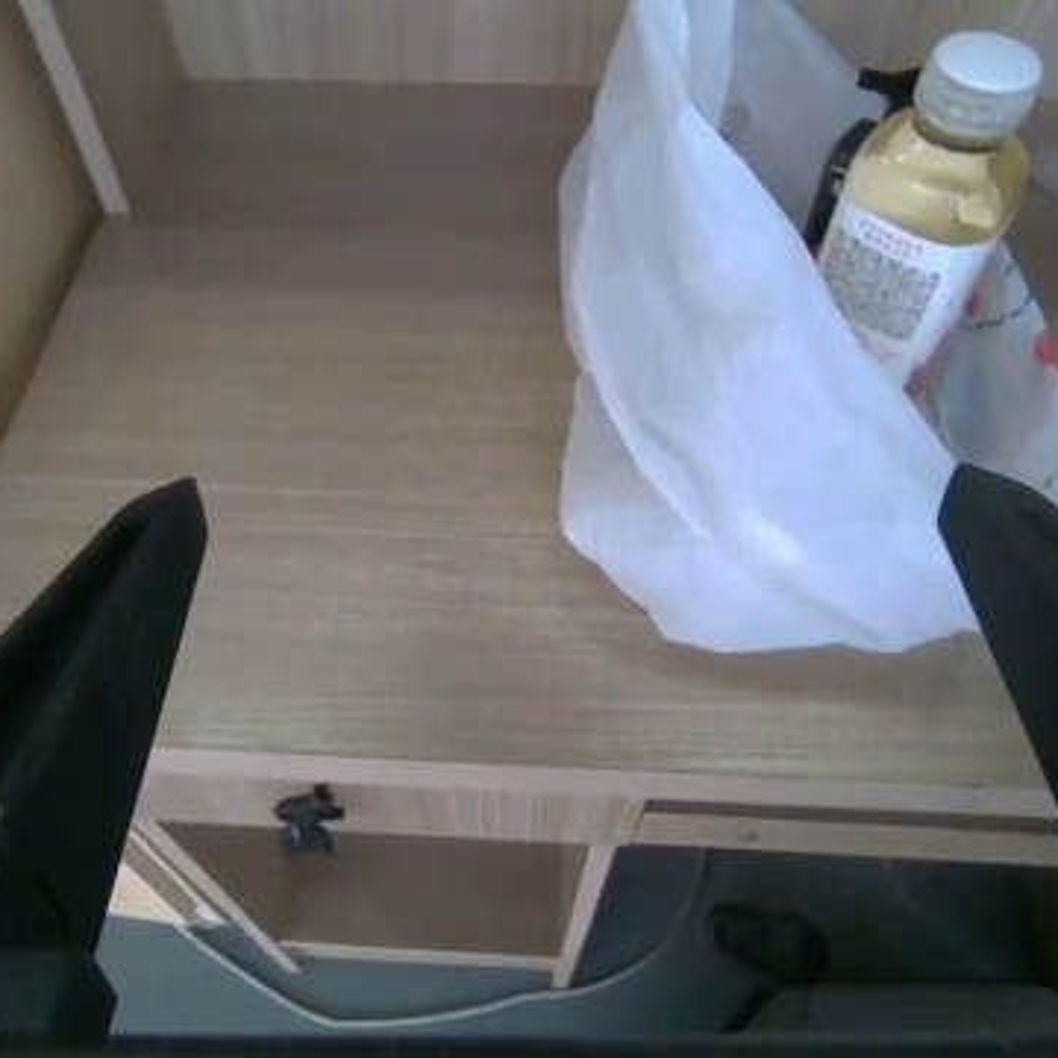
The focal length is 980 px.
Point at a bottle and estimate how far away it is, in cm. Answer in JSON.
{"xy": [933, 192], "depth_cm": 35.2}
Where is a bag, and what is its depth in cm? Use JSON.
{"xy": [756, 459], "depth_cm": 35.6}
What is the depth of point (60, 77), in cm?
48.6
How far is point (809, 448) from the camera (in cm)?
34.8
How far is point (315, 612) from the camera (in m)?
0.409
